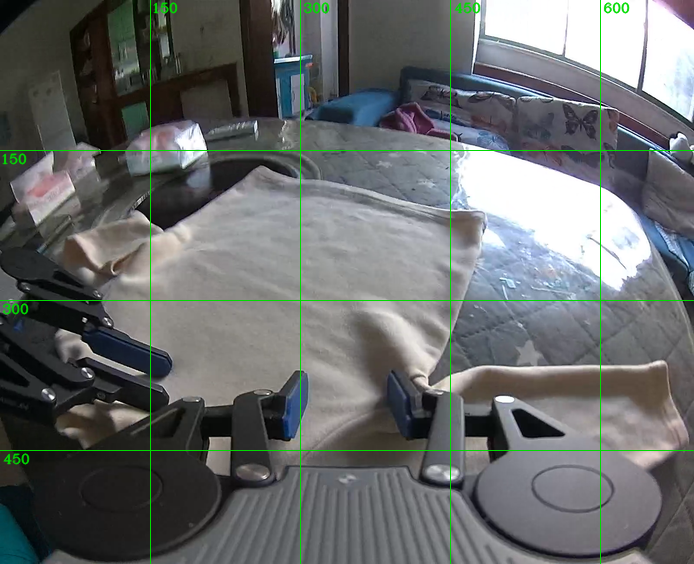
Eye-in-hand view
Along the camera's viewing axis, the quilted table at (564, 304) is 235 millimeters out.
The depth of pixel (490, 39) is 1738 millimeters.
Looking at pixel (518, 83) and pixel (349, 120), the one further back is pixel (518, 83).
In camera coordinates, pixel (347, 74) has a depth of 1821 millimeters.
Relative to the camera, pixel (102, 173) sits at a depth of 504 millimeters.
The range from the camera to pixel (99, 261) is 262 millimeters.
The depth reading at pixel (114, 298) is 219 millimeters.
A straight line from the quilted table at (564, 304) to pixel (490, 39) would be 2715 millimeters long.
